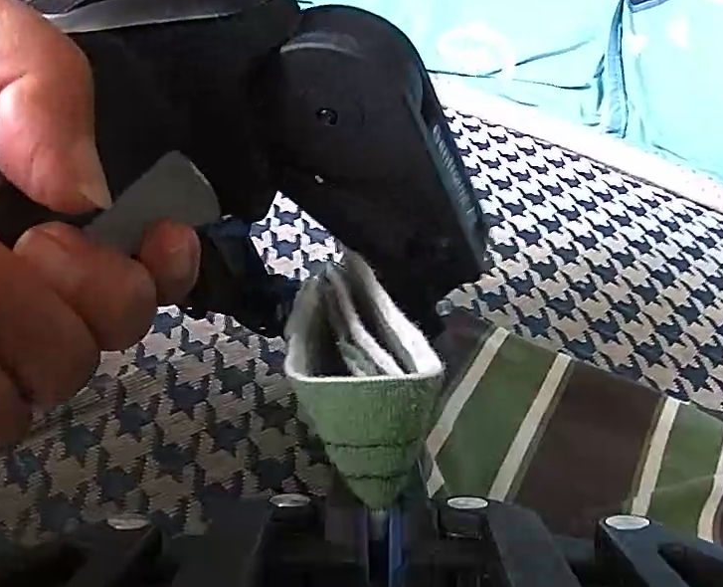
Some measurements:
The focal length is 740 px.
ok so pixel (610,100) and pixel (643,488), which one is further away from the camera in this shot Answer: pixel (610,100)
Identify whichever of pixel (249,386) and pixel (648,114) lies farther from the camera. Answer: pixel (648,114)
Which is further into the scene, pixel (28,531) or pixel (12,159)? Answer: pixel (28,531)
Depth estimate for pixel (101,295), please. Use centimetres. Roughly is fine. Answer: 14 centimetres
